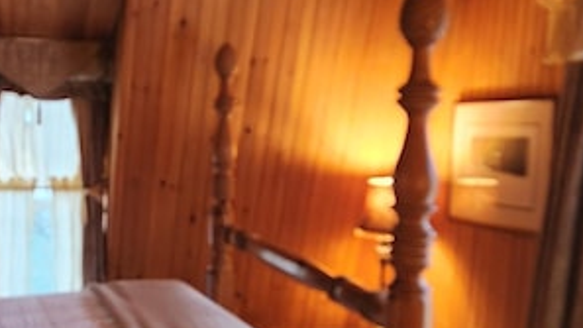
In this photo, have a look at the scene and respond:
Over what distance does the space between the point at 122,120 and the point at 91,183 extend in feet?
1.73

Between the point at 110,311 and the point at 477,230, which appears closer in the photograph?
the point at 110,311

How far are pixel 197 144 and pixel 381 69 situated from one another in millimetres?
919

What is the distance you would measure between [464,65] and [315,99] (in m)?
0.66

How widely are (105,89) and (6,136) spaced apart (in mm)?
553

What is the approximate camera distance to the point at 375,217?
358cm

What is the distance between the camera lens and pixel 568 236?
272 centimetres

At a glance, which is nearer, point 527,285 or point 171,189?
point 527,285

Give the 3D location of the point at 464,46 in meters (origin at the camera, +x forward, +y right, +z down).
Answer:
(3.50, 0.72, -0.50)

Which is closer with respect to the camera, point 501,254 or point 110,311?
point 110,311

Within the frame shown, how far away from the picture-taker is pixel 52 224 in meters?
3.85

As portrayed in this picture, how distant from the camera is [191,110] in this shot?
352 centimetres

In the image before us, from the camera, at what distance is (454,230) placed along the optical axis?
3.53m

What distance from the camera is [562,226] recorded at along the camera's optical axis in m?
2.74

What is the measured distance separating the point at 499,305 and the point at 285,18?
150 centimetres

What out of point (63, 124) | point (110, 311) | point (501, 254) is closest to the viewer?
point (110, 311)

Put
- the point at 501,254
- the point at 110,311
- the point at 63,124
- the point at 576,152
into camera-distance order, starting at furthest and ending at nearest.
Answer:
1. the point at 63,124
2. the point at 501,254
3. the point at 576,152
4. the point at 110,311

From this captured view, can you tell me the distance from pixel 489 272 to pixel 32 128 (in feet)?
7.43

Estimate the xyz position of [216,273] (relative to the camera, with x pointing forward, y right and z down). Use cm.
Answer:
(302, -30, 44)

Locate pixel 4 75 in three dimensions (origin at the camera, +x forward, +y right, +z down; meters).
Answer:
(3.52, -1.35, -0.42)

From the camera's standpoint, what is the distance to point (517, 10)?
10.5 feet

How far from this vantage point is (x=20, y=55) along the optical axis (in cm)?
352

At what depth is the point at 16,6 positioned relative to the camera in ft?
11.0
